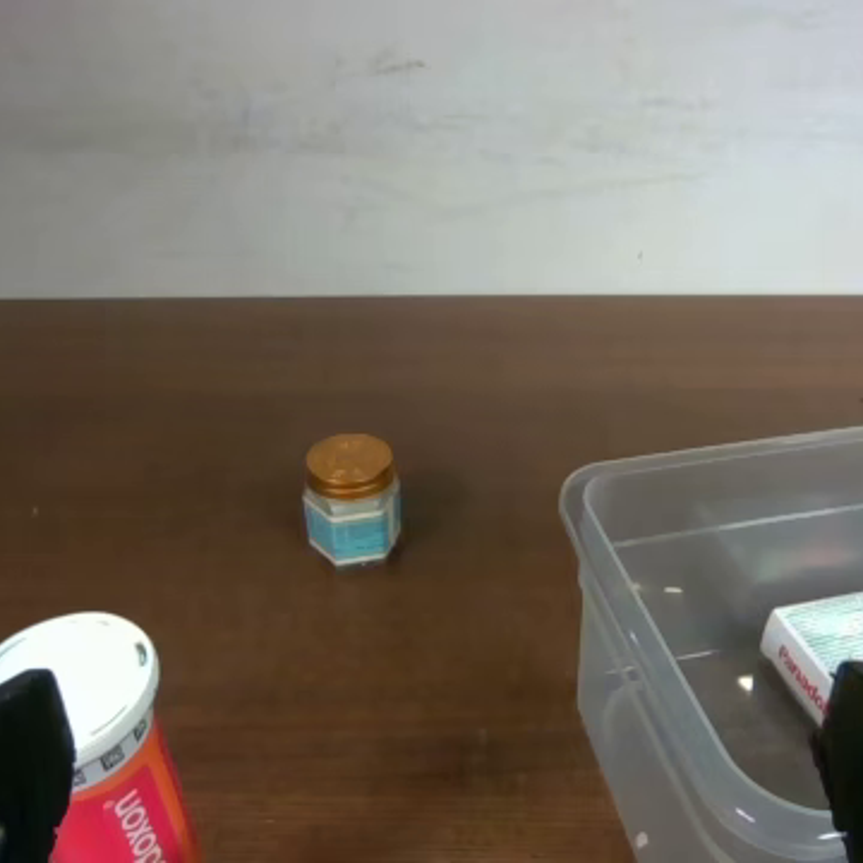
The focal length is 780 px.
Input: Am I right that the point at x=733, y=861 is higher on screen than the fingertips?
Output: no
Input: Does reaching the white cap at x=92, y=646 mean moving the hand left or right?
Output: left
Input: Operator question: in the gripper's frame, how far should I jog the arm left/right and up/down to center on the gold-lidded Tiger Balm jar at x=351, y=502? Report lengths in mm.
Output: left 44 mm, down 104 mm
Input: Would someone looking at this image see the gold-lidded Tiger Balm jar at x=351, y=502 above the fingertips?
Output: yes
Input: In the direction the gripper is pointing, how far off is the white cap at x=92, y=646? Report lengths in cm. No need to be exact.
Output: around 6 cm
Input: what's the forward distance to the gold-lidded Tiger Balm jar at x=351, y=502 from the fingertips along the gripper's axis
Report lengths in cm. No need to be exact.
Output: around 22 cm
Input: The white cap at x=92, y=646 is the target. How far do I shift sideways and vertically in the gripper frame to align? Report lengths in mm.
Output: left 75 mm, down 40 mm
